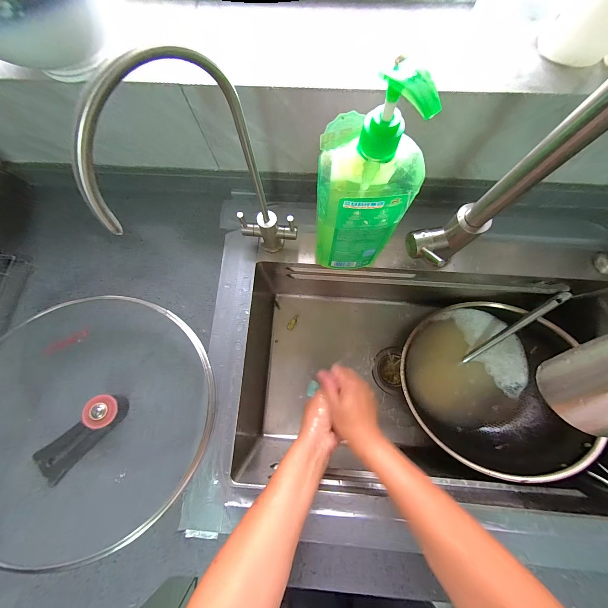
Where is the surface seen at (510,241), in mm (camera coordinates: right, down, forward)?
(470, -142, 586)

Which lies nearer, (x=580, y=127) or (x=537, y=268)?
(x=580, y=127)

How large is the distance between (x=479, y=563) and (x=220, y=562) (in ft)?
0.851

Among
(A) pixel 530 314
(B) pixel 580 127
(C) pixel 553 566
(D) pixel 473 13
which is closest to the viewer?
(B) pixel 580 127

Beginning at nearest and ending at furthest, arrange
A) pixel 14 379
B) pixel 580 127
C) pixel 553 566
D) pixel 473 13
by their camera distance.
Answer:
pixel 580 127 < pixel 473 13 < pixel 553 566 < pixel 14 379

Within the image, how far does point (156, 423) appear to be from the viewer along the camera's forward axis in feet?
1.312

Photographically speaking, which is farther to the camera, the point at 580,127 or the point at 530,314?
the point at 530,314

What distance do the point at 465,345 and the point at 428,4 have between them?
1.864 ft

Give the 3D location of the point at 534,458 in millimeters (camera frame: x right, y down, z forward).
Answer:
(431, 288, 481)

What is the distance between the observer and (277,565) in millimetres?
274

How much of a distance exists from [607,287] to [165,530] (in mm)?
825

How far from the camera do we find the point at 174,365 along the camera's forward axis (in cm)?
42.0

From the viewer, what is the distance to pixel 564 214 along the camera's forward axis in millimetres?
490

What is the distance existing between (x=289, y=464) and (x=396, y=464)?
0.461ft

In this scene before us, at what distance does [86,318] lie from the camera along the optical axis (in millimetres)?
424

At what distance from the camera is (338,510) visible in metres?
0.373

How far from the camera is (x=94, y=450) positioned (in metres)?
0.392

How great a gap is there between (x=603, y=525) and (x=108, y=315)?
31.74 inches

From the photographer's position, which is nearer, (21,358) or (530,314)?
(21,358)

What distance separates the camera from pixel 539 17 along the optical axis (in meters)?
0.285

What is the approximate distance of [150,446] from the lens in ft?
1.281

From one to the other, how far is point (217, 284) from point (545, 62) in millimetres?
522

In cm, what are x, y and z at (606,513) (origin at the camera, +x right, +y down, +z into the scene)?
(46.6, 32.2, 39.6)
